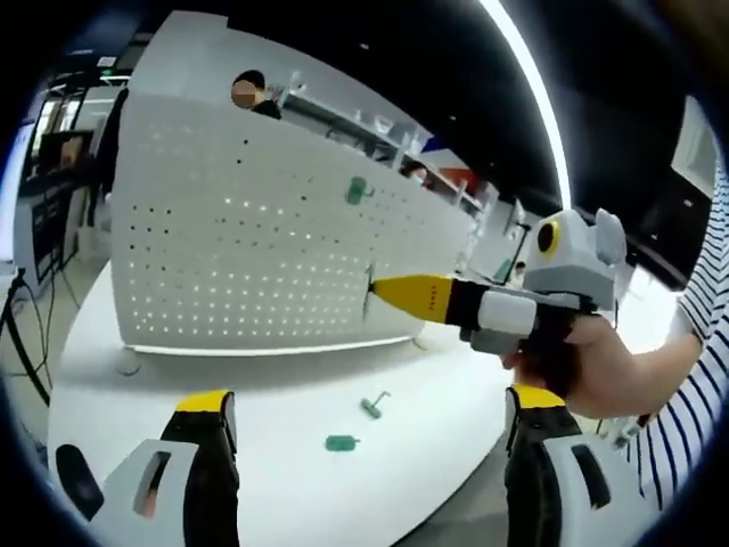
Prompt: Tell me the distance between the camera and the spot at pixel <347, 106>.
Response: Depth: 249.0cm.

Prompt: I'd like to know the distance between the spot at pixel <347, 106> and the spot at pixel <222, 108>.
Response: 303.1cm

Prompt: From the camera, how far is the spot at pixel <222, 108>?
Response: Depth: 19.2cm.

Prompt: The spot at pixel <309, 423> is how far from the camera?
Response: The spot at pixel <309, 423> sits about 30.5cm away.

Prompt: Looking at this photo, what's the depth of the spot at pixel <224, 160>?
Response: Close to 22.9cm.

